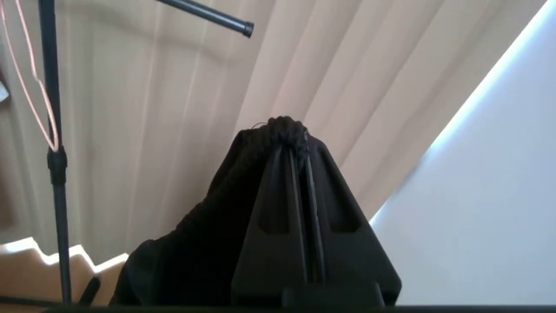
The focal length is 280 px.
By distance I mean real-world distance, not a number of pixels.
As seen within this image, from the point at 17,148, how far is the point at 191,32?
634mm

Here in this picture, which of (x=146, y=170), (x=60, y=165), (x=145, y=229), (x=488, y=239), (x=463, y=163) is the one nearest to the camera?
(x=60, y=165)

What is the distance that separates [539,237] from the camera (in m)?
0.59

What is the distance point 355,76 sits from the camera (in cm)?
76.9

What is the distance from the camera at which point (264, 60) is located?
74.1 cm

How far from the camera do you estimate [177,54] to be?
2.410 ft

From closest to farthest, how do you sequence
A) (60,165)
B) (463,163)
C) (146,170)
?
(60,165) → (463,163) → (146,170)

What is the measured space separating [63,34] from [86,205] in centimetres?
61.5

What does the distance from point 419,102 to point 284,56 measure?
41.5 cm

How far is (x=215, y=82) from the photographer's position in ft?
2.55

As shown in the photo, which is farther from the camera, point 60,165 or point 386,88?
point 386,88

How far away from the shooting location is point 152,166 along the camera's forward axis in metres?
0.94

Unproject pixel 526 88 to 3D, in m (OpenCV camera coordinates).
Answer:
(0.612, -0.166, 0.693)

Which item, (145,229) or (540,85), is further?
(145,229)

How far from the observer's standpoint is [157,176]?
0.97 m

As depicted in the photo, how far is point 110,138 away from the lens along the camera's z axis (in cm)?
87.0

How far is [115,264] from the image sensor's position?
122.8cm

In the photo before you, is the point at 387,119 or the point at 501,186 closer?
the point at 501,186

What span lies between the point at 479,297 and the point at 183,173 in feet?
2.94

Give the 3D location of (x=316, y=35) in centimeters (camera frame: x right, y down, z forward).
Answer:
(9.7, -30.1, 70.7)

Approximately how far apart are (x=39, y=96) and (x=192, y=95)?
0.40 meters

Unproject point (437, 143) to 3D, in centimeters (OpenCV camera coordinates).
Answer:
(50.6, -3.9, 89.8)

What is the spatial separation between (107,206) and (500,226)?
121.2 centimetres
